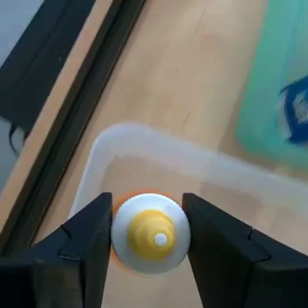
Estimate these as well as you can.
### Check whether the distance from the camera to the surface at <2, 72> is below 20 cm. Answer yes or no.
No.

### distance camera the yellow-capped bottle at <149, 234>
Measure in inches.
Roughly 3.3 in from the viewpoint.

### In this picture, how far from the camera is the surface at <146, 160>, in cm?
Approximately 21.3 cm.

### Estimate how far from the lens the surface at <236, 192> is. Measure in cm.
Roughly 22.1 cm.

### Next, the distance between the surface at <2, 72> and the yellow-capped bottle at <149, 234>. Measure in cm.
It's about 59.9 cm.

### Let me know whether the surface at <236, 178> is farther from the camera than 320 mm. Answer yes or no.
No.

